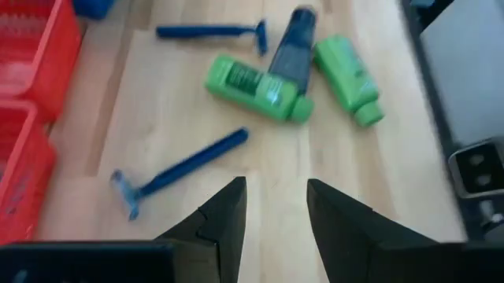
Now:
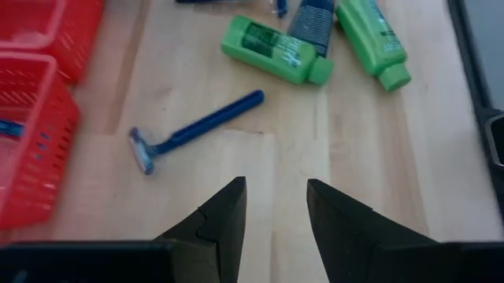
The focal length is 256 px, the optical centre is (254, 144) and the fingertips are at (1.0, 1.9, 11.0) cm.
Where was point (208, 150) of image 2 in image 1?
[193, 190]
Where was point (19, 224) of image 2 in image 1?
out of view
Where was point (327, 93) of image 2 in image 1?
[308, 130]
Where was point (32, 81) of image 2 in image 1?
[8, 129]
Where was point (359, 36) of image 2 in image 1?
[335, 75]
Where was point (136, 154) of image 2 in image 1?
[120, 198]
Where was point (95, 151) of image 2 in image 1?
[74, 195]
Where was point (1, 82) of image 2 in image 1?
out of view
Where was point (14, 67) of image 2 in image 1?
out of view
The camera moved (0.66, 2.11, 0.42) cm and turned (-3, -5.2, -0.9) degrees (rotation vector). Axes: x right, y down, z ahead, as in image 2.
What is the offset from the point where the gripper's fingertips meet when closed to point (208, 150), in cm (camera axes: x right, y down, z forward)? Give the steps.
Same point in image 1: (193, 190)
Lens distortion: small
With the camera's turn undone = (193, 190) rotated by (3, 5.2, 0.9) degrees = (217, 175)
Parallax in y = 175 − 150 = 25 px
Pixels from centre = 175 − 144 = 31 px
Depth = (focal length × move down − pixels from centre × move ahead) / parallax = (256 × 2.11 − 31 × 0.42) / 25 = (540.16 − 13.02) / 25 = 527.14 / 25 = 21.1 cm
Right of the camera = (x − centre x) × depth / focal length = (208 − 254) × 21.1 / 256 = -3.8 cm
Down from the camera = (y − centre y) × depth / focal length = (150 − 144) × 21.1 / 256 = 0.5 cm
From the fingertips = (right, down, depth) − fingertips = (-3.8, 0.5, 21.1) − (1.0, 1.9, 11.0) = (-4.8, -1.4, 10.1) cm
Between the fingers? no
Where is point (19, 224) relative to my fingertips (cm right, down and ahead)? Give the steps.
Same point in image 1: out of view, so can't triangulate
Estimated depth ≈ 16.0 cm
Right of the camera ≈ -14.9 cm
Down from the camera ≈ 5.1 cm
From the fingertips = (right, down, depth) − fingertips = (-14.9, 5.1, 16.0) − (1.0, 1.9, 11.0) = (-15.9, 3.2, 5.0) cm
Between the fingers? no
